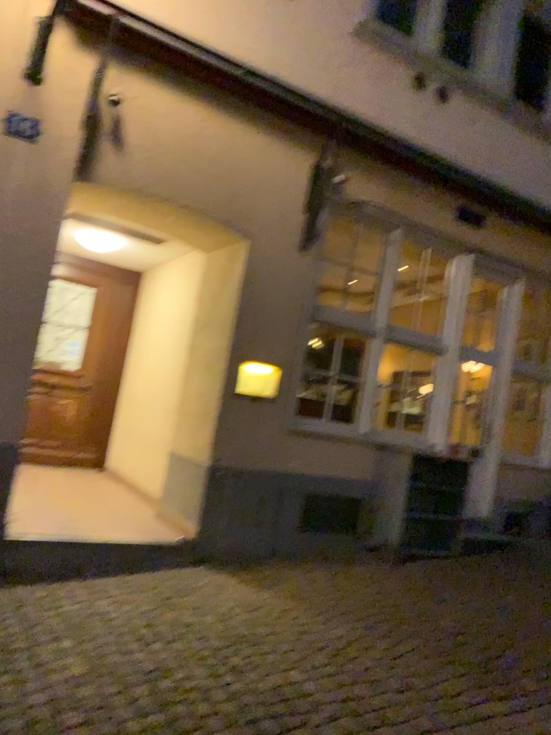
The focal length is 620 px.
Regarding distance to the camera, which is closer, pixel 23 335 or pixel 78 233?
pixel 23 335

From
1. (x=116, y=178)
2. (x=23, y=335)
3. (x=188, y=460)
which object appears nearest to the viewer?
(x=23, y=335)

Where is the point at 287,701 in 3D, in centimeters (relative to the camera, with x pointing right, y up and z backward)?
(5, -137, -255)

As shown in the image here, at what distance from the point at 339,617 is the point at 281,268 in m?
2.61

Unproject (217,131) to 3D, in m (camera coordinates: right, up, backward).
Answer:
(-0.44, 1.78, -4.66)

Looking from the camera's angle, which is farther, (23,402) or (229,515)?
(229,515)

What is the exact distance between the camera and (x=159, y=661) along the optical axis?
2.90 m

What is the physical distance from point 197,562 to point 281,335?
1839mm

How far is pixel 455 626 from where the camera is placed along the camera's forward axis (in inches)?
146

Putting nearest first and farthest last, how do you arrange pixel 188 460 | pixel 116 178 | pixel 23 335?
pixel 23 335
pixel 116 178
pixel 188 460

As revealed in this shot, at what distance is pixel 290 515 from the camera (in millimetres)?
4934

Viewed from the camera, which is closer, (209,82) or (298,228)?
(209,82)

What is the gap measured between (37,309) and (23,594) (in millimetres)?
1807

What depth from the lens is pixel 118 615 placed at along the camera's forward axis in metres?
3.39

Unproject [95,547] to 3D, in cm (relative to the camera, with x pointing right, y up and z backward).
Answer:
(-125, -125, -431)

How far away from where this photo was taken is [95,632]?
3180 millimetres

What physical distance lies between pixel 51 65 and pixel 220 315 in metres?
2.06

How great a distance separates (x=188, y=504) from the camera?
475cm

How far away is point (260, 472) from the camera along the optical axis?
491 cm

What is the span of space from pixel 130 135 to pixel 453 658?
153 inches

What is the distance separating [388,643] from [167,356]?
2654mm

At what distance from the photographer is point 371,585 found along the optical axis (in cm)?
435

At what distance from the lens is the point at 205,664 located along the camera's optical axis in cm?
288
